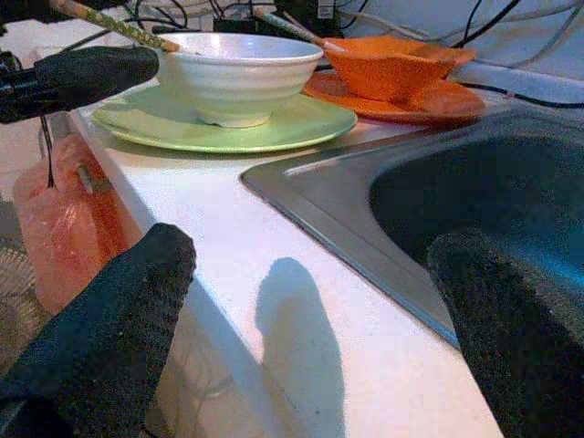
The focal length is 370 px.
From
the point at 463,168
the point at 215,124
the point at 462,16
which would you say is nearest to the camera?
the point at 215,124

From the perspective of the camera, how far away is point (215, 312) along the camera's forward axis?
15.9 cm

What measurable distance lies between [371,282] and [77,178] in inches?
16.72

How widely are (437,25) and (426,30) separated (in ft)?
0.07

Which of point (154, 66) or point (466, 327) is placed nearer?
point (466, 327)

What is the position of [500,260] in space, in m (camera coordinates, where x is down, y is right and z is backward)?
(0.009, 0.042, -0.074)

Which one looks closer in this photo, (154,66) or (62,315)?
(62,315)

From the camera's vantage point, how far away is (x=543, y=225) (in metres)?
0.42

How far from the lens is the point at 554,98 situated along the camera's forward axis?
473 millimetres

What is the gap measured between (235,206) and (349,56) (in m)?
0.26

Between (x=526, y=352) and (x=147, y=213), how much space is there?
0.669 ft

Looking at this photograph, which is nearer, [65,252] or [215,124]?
[215,124]

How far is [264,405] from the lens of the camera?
13.5 centimetres

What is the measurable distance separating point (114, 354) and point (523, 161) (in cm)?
45.0

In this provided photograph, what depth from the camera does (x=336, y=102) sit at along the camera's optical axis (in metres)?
0.41

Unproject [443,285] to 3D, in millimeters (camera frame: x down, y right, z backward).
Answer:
(18, 39, -95)

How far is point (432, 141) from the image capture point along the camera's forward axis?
0.35 meters

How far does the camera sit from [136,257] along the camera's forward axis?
0.263ft

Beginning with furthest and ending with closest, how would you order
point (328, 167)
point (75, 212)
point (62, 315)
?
point (75, 212) → point (328, 167) → point (62, 315)

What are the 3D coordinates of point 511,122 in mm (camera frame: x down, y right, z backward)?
(-106, 251, -418)

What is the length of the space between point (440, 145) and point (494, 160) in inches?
3.55

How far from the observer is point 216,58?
25.2cm

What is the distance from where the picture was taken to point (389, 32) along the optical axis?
0.65 m
